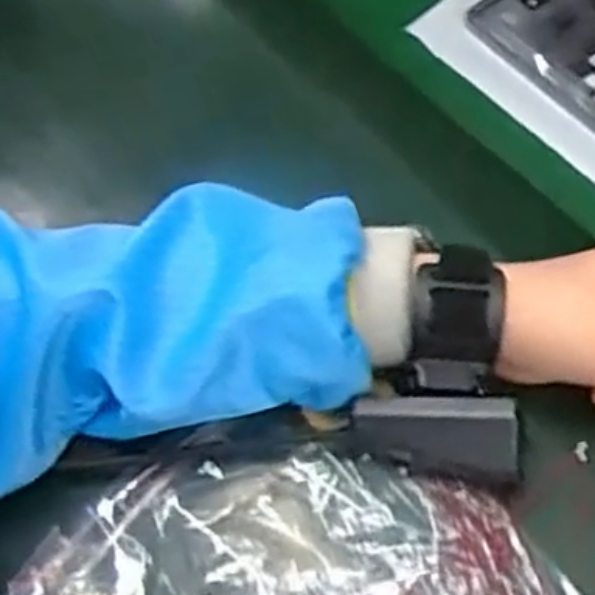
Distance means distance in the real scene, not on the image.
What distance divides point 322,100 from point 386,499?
0.239 m

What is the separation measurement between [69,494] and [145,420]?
0.188 ft

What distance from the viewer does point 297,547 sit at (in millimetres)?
408

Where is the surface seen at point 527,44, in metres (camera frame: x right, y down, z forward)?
(0.128, -0.141, 0.537)

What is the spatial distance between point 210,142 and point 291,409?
0.215 m

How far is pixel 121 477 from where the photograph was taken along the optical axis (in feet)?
1.409

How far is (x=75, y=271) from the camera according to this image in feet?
1.276

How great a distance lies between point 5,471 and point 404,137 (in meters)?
0.267

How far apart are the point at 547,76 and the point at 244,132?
0.177m

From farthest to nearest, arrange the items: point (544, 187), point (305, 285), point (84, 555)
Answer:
point (544, 187) > point (84, 555) > point (305, 285)

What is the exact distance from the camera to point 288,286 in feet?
1.233

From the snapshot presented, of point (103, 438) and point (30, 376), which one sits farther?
point (103, 438)

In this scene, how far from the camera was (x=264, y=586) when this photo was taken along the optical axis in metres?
0.399

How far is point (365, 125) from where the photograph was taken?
1.769ft

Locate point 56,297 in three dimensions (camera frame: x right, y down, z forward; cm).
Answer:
(-9.4, 0.0, 38.5)

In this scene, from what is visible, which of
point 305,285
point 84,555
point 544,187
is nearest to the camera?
point 305,285

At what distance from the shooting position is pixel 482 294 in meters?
0.382

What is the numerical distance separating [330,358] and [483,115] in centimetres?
19.2

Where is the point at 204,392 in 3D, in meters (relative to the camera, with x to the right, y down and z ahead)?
(-0.037, 0.038, 0.396)

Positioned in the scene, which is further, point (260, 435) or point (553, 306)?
point (260, 435)

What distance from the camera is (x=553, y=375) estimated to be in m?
0.386

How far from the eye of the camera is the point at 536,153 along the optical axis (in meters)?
0.495

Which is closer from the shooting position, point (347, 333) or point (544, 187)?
point (347, 333)
